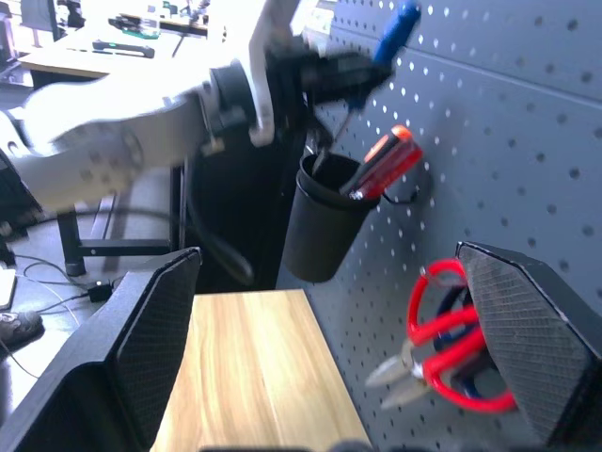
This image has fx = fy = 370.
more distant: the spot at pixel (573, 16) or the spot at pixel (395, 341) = The spot at pixel (395, 341)
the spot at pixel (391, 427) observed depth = 0.372 m
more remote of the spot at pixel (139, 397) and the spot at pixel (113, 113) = The spot at pixel (113, 113)
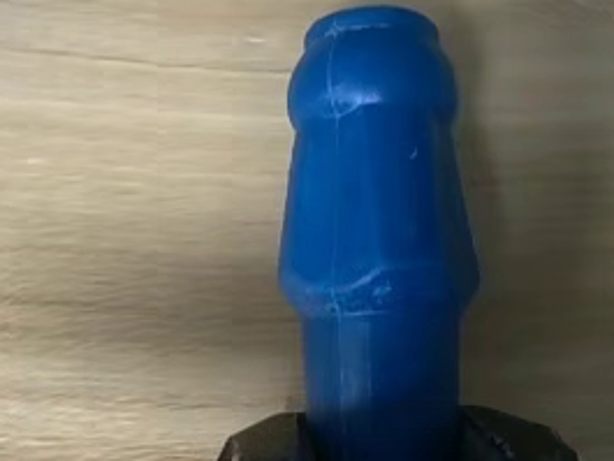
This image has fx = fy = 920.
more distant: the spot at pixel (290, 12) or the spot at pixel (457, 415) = The spot at pixel (290, 12)
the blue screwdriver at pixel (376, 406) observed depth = 0.090 m
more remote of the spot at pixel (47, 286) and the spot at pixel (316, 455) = The spot at pixel (47, 286)
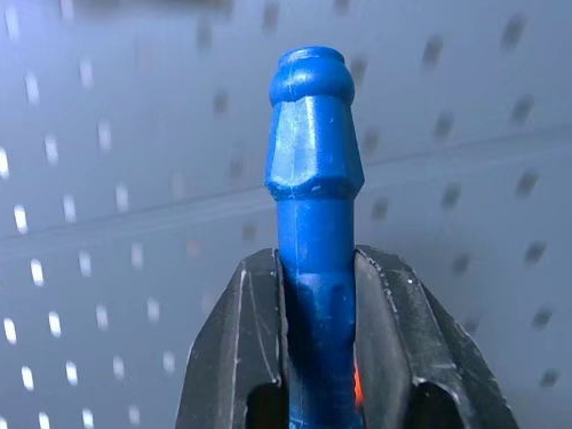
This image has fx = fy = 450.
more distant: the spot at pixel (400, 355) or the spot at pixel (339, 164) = The spot at pixel (339, 164)
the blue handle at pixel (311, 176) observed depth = 0.089 m
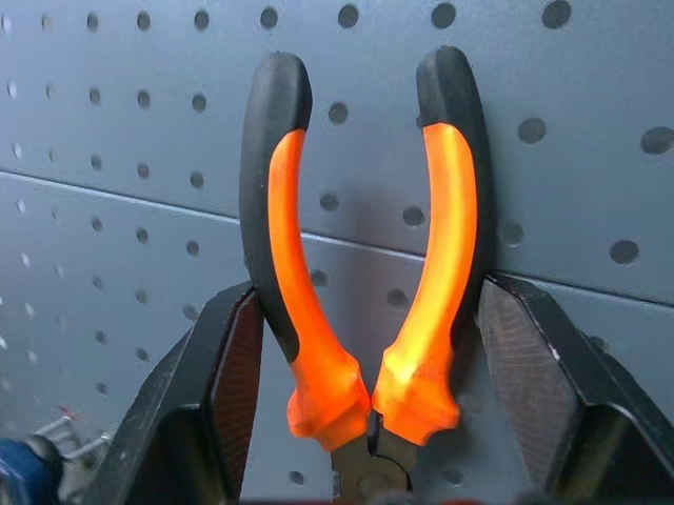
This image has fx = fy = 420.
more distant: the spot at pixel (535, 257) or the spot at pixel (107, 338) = The spot at pixel (107, 338)
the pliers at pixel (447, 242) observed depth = 0.091 m
